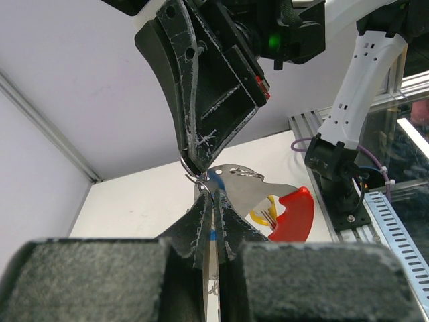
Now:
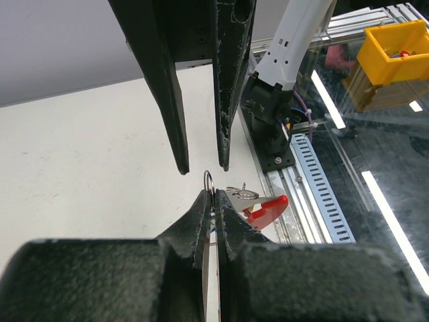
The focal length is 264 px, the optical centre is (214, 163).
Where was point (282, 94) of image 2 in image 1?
[344, 152]
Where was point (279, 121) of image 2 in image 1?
[345, 178]
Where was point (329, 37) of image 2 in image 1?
[403, 96]
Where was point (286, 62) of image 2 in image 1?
[346, 122]
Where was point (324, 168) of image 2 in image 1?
[407, 228]
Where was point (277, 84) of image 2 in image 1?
[339, 142]
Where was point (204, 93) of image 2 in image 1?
[276, 158]
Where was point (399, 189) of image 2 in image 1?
out of view
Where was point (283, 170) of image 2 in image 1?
[358, 229]
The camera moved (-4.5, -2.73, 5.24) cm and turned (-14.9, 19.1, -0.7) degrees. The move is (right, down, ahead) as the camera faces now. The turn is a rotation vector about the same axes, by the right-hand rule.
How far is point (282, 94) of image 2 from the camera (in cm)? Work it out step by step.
Same point in image 1: (344, 152)
Lens distortion: small
Without the rotation = (344, 152) rotated by (14.9, -19.1, 0.7) degrees = (250, 86)
Shift in x = 250 - 282 = -32 px
Pixels from centre = 250 - 214 = 36 px
Depth = (focal length * move right - pixels from centre * move ahead) / shift = (264 * (-4.5) - 36 * 5.24) / (-32) = (-1188 - 188.64) / (-32) = -1376.64 / (-32) = 43.0 cm
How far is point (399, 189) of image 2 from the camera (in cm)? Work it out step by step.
Same point in image 1: out of view, so can't triangulate
Estimated depth: about 49.0 cm
